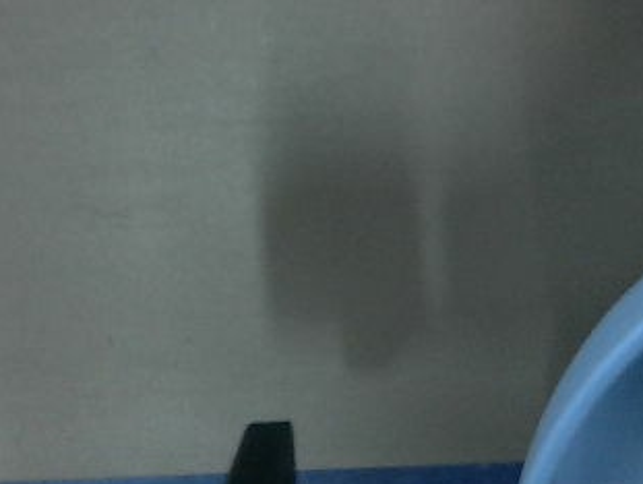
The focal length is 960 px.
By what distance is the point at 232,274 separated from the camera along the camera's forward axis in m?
0.202

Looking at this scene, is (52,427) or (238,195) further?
(52,427)

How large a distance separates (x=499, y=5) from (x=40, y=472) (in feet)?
0.462

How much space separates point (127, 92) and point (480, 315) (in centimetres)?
8.5

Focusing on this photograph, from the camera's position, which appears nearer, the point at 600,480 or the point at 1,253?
the point at 600,480

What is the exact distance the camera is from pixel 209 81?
0.625 ft

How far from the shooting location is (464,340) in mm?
200

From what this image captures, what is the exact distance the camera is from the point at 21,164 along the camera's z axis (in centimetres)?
20.0

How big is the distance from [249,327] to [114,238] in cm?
3.3

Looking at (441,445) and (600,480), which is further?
(441,445)

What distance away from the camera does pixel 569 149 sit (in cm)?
18.5

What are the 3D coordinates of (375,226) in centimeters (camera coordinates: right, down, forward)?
(1.1, -0.3, 19.5)

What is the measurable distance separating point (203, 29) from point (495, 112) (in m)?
0.059

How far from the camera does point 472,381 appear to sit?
20.2cm

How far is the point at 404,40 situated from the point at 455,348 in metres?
0.065

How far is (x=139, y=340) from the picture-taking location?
0.209 m

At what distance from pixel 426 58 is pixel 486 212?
0.033 meters

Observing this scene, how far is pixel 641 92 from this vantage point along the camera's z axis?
7.10 inches

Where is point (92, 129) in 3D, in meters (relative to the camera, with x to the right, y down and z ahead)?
(-0.046, -0.023, 0.196)

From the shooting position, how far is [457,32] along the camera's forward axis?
181mm

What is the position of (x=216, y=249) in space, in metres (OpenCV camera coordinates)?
(-0.022, 0.001, 0.201)
